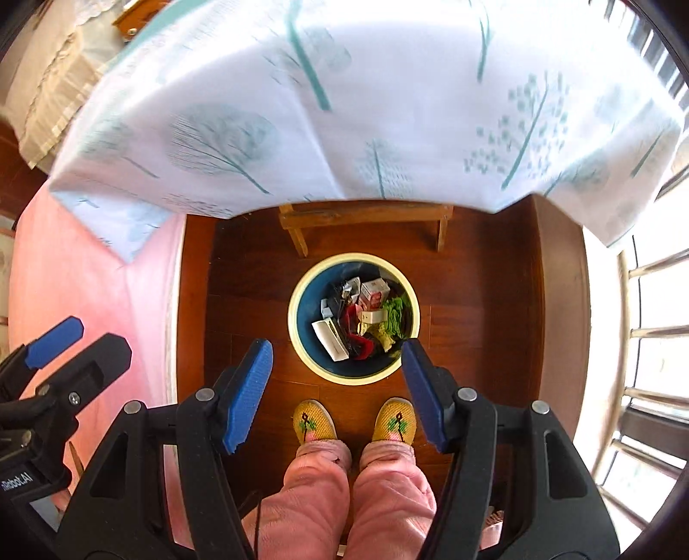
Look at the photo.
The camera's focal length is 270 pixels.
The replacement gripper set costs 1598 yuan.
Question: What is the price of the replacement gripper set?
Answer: The replacement gripper set costs 1598 yuan.

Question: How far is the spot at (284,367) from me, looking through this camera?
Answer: approx. 73.0 cm

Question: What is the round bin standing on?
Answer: A dark wooden floor

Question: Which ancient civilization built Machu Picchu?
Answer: Machu Picchu was built by the Inca civilization.

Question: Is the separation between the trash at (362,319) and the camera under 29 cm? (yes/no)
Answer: no

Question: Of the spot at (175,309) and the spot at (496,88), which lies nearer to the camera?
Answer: the spot at (496,88)

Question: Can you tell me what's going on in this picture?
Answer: Looking down past black and blue grippers, someone in pink trousers stands on a dark wooden floor in front of a round bin of assorted items, with a patterned cloth hanging above it.

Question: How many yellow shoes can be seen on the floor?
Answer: Two

